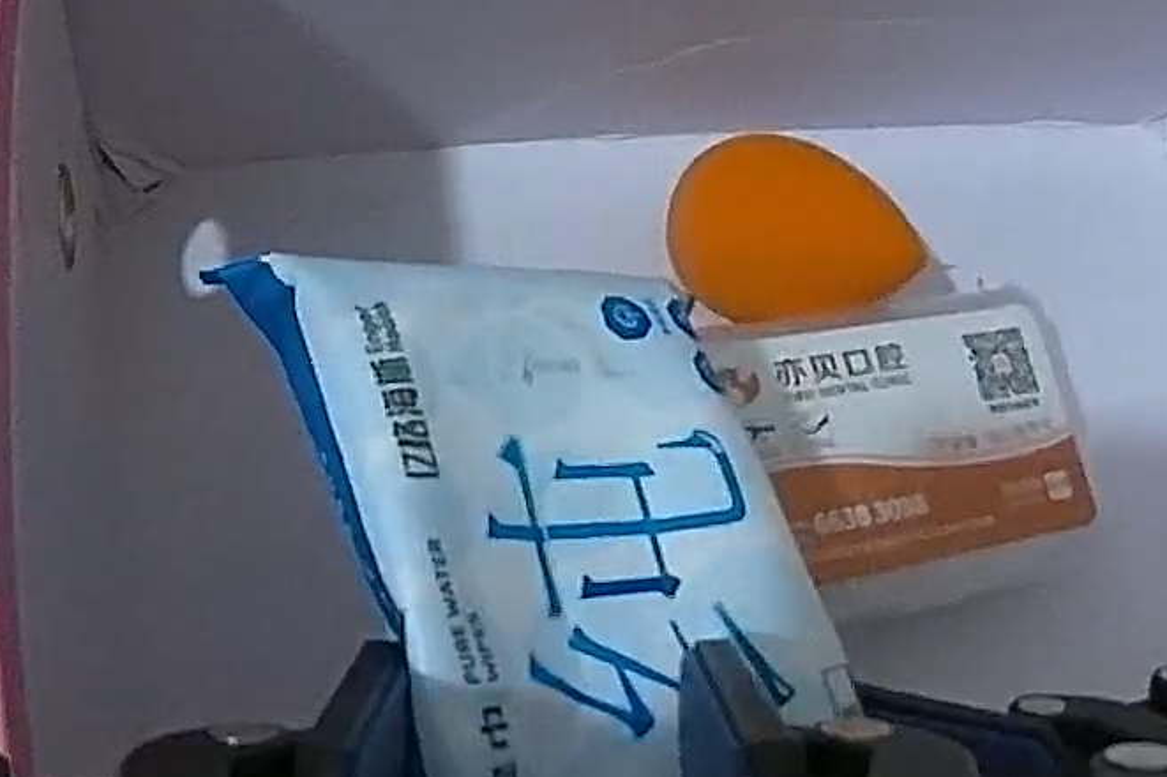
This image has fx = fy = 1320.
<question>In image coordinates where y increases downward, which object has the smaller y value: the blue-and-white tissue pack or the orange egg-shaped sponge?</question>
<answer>The orange egg-shaped sponge</answer>
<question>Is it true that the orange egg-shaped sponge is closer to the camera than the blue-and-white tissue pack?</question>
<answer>No</answer>
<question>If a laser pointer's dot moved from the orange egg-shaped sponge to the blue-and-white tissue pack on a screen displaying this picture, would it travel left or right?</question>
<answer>Left</answer>
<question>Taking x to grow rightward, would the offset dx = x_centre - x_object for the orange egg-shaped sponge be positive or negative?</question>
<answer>Negative</answer>
